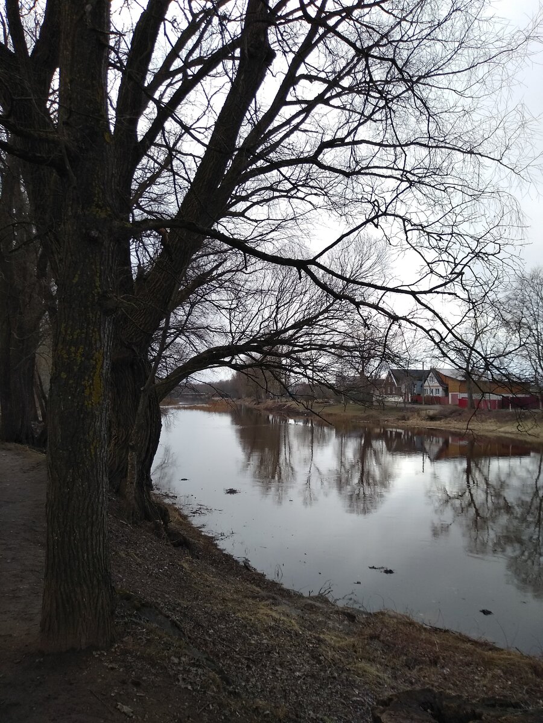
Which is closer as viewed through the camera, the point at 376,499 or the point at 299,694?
the point at 299,694

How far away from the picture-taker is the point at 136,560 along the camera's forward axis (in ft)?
22.4

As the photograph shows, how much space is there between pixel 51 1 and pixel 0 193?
6.04 m

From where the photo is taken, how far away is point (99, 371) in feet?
11.5

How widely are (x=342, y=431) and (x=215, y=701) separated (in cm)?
3699

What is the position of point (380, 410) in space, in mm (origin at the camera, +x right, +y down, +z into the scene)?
(1811, 818, 8711)

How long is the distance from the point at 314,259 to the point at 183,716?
3.15 m

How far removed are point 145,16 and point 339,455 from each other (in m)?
24.8

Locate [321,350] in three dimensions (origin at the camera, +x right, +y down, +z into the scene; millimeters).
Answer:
(828, -183, 8609)

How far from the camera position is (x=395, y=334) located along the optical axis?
4.66 m

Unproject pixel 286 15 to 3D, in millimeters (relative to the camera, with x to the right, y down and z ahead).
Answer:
(162, -3656, 5523)

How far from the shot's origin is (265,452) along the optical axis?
1109 inches

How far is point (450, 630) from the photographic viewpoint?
906 centimetres

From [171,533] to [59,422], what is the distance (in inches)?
281

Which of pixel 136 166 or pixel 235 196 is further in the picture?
pixel 235 196

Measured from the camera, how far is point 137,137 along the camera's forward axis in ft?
19.3

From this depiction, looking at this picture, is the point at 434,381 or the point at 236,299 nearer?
the point at 236,299

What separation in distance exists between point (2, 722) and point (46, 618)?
26.0 inches

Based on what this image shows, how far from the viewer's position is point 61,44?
365 centimetres

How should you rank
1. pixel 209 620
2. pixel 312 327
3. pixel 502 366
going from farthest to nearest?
pixel 312 327 → pixel 209 620 → pixel 502 366

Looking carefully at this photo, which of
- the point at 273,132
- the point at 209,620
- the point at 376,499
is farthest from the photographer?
the point at 376,499

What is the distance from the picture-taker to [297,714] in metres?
4.18

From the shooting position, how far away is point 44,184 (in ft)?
22.9
